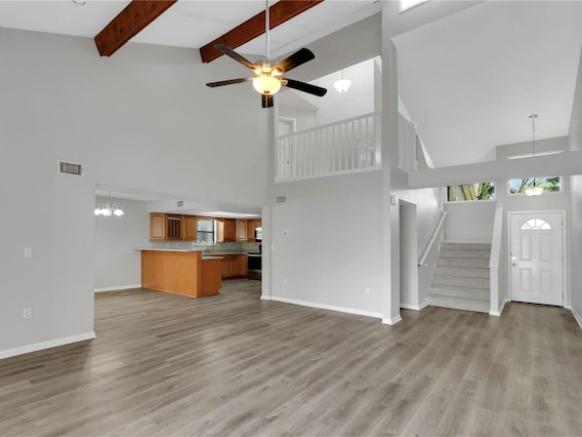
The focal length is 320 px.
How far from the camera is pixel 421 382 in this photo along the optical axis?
3006 mm

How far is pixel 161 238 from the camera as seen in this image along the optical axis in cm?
905

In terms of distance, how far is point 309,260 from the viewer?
6.28 meters

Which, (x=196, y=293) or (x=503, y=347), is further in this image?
(x=196, y=293)

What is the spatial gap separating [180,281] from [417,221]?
18.1ft

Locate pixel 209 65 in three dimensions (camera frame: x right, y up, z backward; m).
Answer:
(-1.47, 2.77, -5.75)

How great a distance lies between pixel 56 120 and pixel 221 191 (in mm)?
2646

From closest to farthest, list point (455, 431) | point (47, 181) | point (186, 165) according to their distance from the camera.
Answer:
point (455, 431) < point (47, 181) < point (186, 165)

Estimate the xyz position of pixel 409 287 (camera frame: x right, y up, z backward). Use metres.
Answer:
(2.28, -1.33, -6.05)

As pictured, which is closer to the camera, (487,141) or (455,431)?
(455,431)

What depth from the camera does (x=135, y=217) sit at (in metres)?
8.81

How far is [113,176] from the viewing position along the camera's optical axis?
4504 millimetres

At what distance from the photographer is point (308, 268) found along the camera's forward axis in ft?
20.6

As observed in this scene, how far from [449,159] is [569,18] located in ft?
12.7

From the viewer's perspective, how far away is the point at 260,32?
4.73 m

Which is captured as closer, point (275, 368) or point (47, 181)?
point (275, 368)

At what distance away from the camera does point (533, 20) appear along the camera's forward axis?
418 centimetres

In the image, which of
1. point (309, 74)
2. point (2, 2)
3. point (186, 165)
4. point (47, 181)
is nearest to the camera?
point (2, 2)

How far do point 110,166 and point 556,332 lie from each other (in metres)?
6.83

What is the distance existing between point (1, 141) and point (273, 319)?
4.25 m

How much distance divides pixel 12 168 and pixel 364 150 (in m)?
5.68

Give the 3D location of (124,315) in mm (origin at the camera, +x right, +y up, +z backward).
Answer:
(-2906, -1694, -5580)

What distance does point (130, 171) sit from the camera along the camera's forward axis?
4.67 meters
